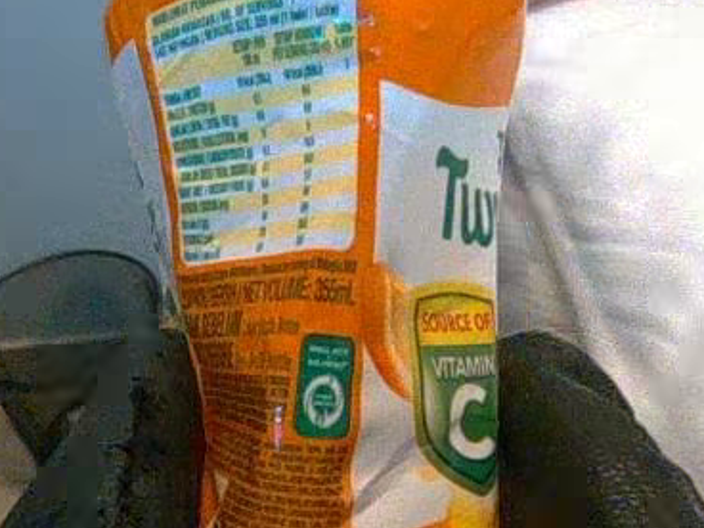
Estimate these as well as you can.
[INFO] point (630, 171)–point (328, 129) distance (mm): 461
[INFO] range to point (630, 171) (mm): 496
[INFO] 3D distance between point (463, 366) and point (268, 276) (mm): 21
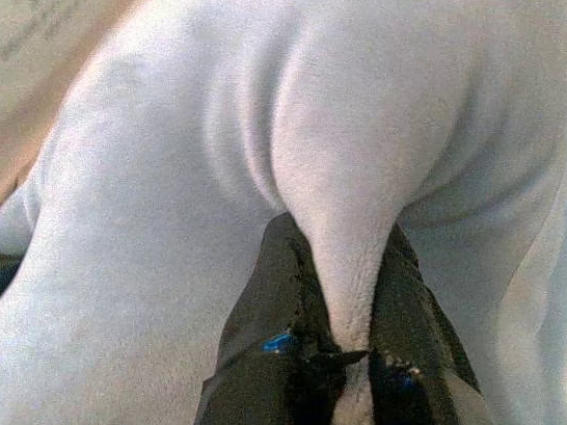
[INFO] point (145, 387)–point (123, 328) distance (mm): 14
[INFO] range to point (145, 387) (mm): 90
[INFO] 3D distance between point (523, 207) and point (393, 200) (mm): 63
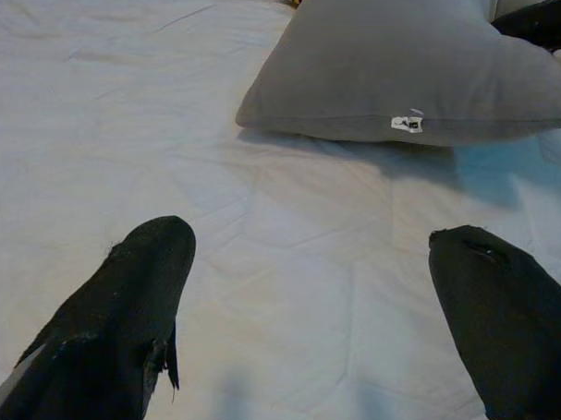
[INFO] point (158, 34)–point (176, 89) distance (mm): 154
[INFO] range to point (136, 269) (mm): 73
[INFO] 3D distance between point (489, 218) and point (460, 338) (mm): 277
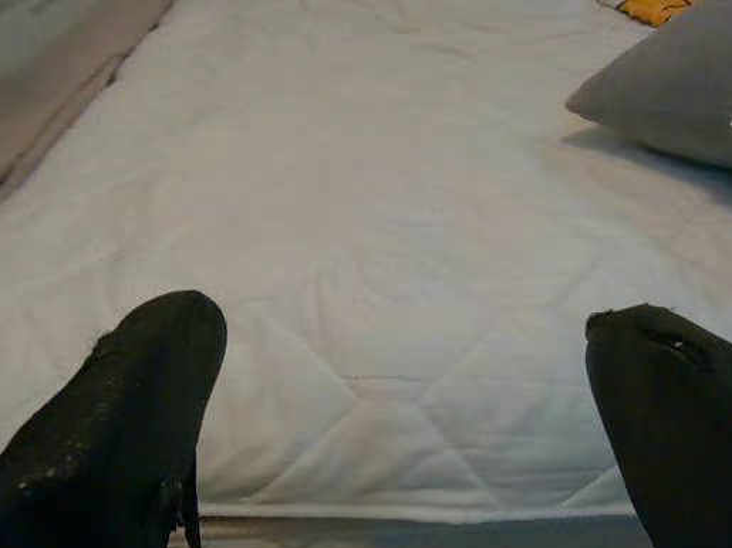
[INFO] point (181, 40)–point (245, 190) distance (mm): 496
[INFO] range to point (3, 12) (mm): 628
[INFO] 3D distance between point (211, 33) and point (715, 205) (mm): 746
